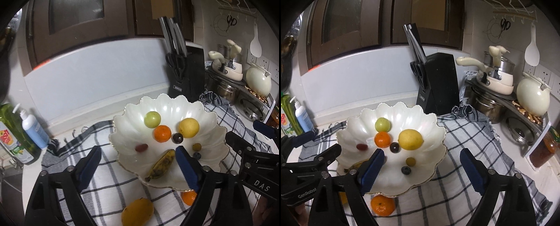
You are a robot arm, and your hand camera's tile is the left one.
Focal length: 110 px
**Give your best guess for how wide the mandarin at (162, 133) is. No need to be exact.**
Around 5 cm.

**So how far away from us is the dark grape at (177, 138) in this picture? No need to be exact.**
Around 25 cm.

